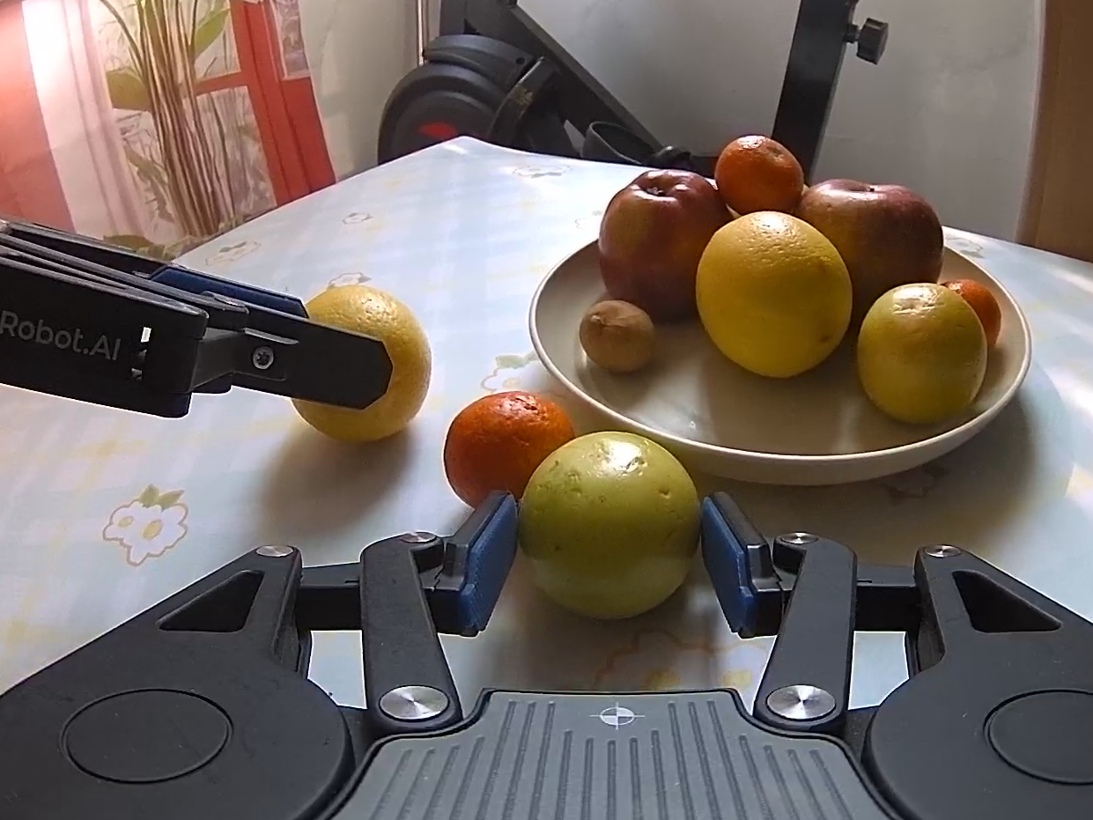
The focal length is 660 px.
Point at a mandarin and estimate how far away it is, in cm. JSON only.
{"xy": [508, 446], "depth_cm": 18.2}
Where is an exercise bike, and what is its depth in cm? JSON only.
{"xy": [557, 66], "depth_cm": 89.5}
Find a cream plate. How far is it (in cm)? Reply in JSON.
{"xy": [1006, 358], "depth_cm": 21.2}
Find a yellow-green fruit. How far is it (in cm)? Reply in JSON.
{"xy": [609, 525], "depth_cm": 12.5}
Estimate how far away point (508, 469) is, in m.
0.181
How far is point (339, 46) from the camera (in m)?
1.132
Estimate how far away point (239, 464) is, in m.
0.227
